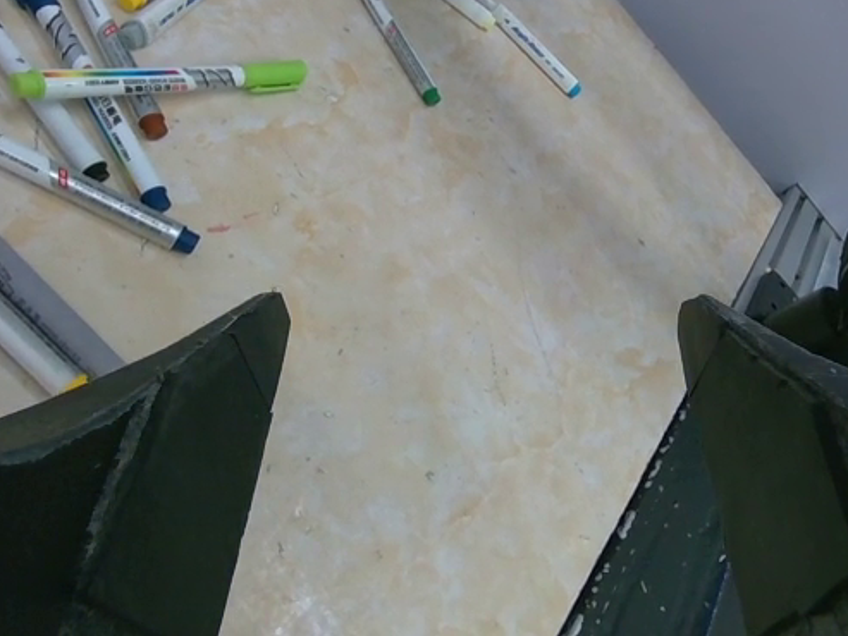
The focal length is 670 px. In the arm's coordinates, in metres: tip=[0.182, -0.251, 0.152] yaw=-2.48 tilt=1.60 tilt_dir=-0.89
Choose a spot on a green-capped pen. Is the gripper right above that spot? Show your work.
Green-capped pen: pixel (267, 78)
Spot straight below the gripper: (262, 498)
Error right in the picture ≈ -0.050 m
Error up in the picture ≈ 0.187 m
Picture right, in the arm's axes = (cos(yaw), sin(yaw)) = (cos(-2.48), sin(-2.48)) = (-0.789, -0.614)
Picture up, in the arm's axes = (-sin(yaw), cos(yaw)) = (0.614, -0.789)
Move = error right × picture right + error up × picture up = -0.050 × (-0.789, -0.614) + 0.187 × (0.614, -0.789) = (0.154, -0.117) m
New position = tip + move = (0.182, -0.251) + (0.154, -0.117) = (0.336, -0.368) m
Length of the move = √(0.154² + (-0.117)²) = 0.193 m
Lined up (within 0.02 m)? 0.193 ≥ 0.02, so no
